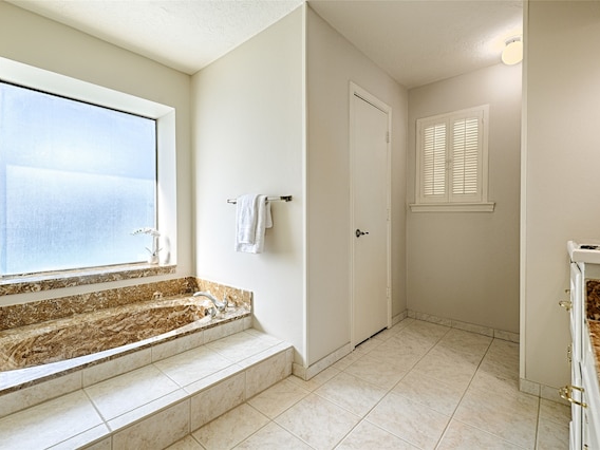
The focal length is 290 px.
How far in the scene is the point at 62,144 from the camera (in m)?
2.48

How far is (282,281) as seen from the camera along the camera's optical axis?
2.15 meters

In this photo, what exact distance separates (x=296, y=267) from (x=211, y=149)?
4.72 feet

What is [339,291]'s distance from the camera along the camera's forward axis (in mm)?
2277

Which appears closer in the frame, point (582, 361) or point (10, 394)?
point (582, 361)

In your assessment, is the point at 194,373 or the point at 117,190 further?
the point at 117,190

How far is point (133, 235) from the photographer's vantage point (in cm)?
289

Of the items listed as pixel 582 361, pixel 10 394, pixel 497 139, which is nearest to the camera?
pixel 582 361

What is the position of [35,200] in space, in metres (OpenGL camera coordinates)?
(-2.08, 0.20, -2.33)

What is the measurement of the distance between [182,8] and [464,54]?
88.1 inches

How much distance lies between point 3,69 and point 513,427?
12.7 feet

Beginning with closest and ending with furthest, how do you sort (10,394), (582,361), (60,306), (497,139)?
(582,361) < (10,394) < (60,306) < (497,139)

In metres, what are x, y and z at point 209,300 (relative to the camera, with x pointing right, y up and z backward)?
(-0.79, -0.66, -2.57)

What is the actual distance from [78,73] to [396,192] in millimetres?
2910

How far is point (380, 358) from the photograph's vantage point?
7.57 feet

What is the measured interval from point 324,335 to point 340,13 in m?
2.26

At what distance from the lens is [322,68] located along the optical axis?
2077 mm

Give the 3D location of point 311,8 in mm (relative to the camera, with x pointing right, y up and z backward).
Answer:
(74, 1444, -1966)

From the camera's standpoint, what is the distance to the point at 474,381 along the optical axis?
197cm

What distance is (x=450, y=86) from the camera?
290 cm

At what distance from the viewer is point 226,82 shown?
255cm

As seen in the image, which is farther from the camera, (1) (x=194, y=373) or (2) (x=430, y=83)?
(2) (x=430, y=83)

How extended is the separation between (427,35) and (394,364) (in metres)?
2.52
